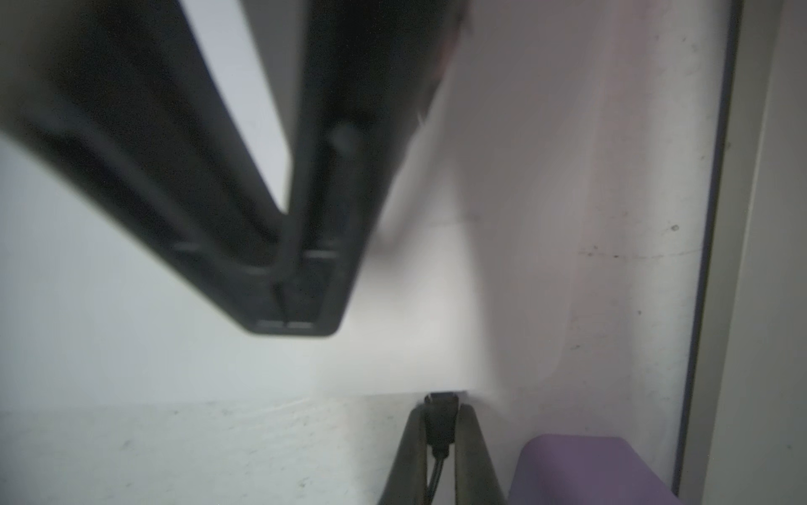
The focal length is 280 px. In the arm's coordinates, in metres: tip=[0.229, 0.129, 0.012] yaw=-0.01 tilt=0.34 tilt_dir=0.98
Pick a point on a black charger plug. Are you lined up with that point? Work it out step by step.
Black charger plug: pixel (441, 427)
Where the gripper would land: (415, 420)
Error right in the image ≈ 0.006 m
Error up in the image ≈ 0.004 m
Image right, in the arm's axes = (cos(yaw), sin(yaw)) = (cos(-0.01), sin(-0.01)) = (1.000, -0.010)
Image up, in the arm's axes = (-sin(yaw), cos(yaw)) = (0.010, 1.000)
Move = error right × image right + error up × image up = 0.006 × (1.000, -0.010) + 0.004 × (0.010, 1.000) = (0.006, 0.004) m
Target = tip + move = (0.229, 0.129) + (0.006, 0.004) = (0.235, 0.133) m
Length of the move = √(0.006² + 0.004²) = 0.007 m
Lined up (within 0.02 m)? 0.007 < 0.02, so yes
